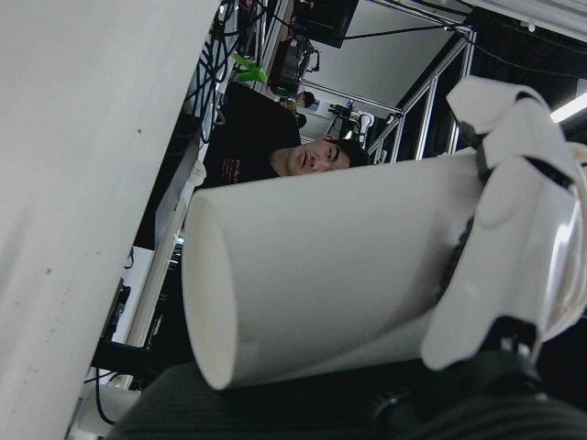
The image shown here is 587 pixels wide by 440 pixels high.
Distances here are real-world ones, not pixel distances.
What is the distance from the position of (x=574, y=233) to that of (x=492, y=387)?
2.04 inches

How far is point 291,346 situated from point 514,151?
0.08 meters

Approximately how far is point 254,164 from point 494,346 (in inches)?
50.28

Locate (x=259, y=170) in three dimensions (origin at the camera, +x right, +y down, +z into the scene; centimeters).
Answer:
(-11.3, -16.8, 134.4)

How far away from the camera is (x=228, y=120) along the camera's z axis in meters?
1.39

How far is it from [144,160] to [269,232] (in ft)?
1.10

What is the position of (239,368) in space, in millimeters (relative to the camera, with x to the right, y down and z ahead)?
(-15, 40, 117)

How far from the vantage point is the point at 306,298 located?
11.5cm

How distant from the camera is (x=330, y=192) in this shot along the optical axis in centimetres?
12.7

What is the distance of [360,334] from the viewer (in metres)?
0.12

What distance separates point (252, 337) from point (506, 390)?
0.203 feet

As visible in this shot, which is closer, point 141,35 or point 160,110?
point 141,35

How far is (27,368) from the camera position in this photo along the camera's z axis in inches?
11.39

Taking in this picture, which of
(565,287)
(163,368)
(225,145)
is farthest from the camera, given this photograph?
(225,145)

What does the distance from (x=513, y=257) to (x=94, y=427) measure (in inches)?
32.80

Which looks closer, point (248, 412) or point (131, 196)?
point (248, 412)

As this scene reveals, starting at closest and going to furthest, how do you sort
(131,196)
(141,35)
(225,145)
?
1. (141,35)
2. (131,196)
3. (225,145)

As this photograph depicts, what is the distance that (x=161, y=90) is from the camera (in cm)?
40.9

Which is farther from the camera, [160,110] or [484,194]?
[160,110]

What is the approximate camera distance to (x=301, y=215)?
0.399ft

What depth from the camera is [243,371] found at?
117mm

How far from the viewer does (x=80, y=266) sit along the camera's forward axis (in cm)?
33.1

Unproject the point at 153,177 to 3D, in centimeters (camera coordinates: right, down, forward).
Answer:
(-15.3, -5.0, 46.2)
